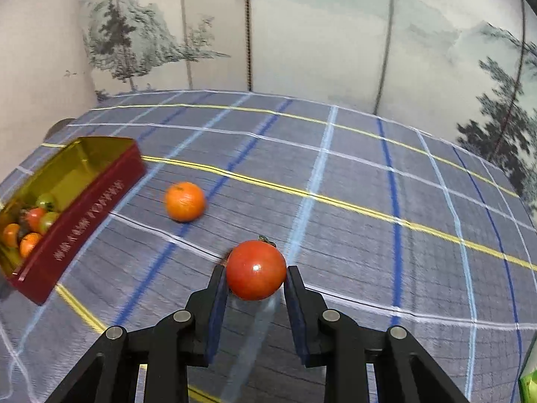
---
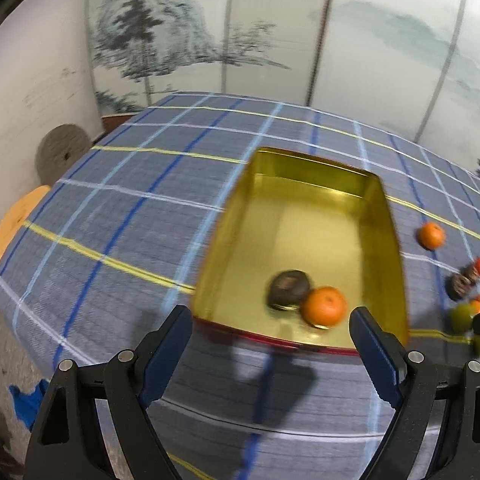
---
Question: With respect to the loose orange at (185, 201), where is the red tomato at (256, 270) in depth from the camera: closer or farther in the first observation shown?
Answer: closer

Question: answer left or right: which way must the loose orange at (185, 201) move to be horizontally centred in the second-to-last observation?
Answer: right

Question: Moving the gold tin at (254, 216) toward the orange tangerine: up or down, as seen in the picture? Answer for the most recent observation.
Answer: down

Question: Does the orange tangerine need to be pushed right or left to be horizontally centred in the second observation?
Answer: left

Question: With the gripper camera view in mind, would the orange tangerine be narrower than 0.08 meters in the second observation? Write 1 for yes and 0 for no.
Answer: 1

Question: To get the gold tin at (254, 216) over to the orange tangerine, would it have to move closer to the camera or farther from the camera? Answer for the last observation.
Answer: closer

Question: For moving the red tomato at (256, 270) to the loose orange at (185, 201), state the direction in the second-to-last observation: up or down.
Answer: up

